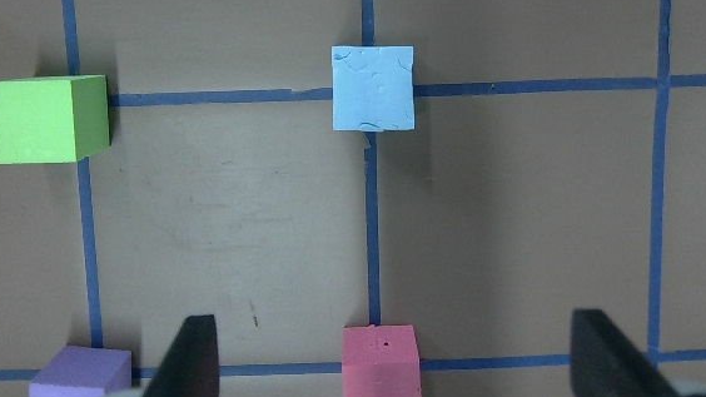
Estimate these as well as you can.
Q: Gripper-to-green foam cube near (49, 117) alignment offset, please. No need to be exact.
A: Left: 0.22 m, up: 0.03 m.
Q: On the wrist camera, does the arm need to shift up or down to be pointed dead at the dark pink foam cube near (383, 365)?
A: Down.
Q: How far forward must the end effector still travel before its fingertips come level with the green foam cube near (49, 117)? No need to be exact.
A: 0.25 m.
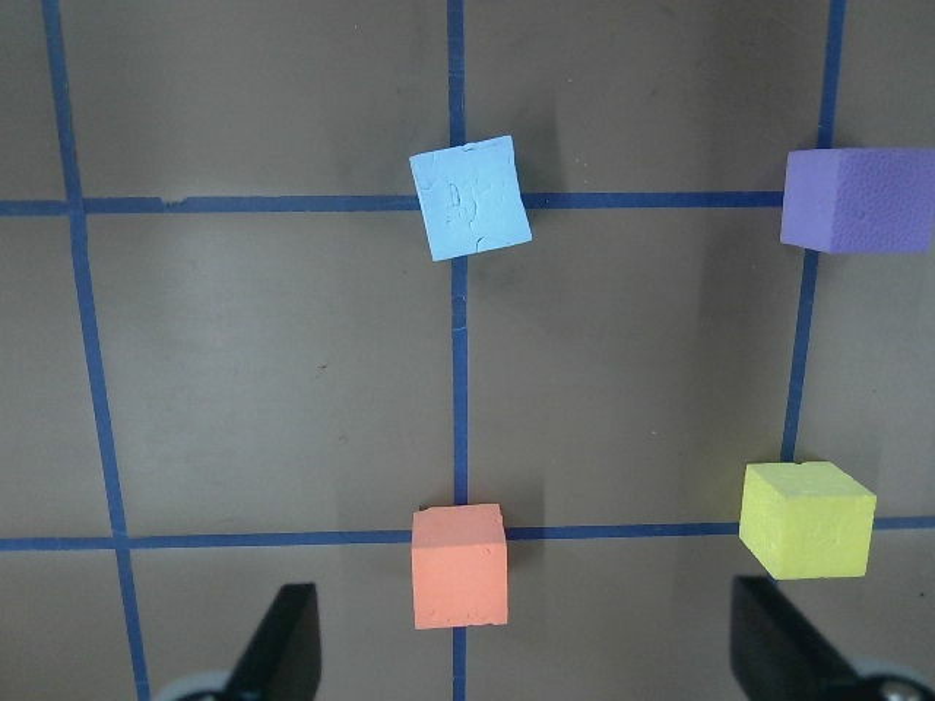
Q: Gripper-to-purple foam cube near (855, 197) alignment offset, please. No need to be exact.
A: Right: 0.21 m, up: 0.12 m.
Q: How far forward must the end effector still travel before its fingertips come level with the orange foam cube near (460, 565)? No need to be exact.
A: 0.27 m.
